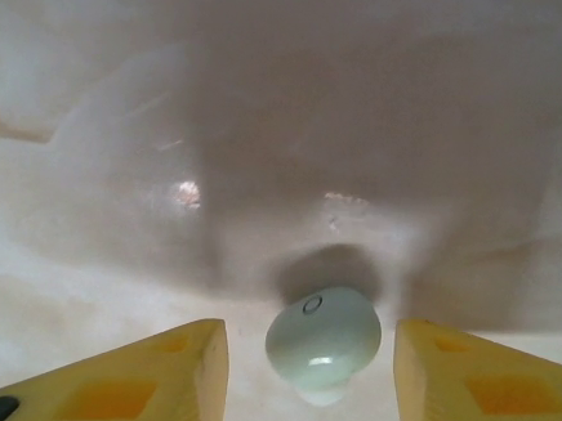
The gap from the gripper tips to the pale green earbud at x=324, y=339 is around 1.0 centimeters.
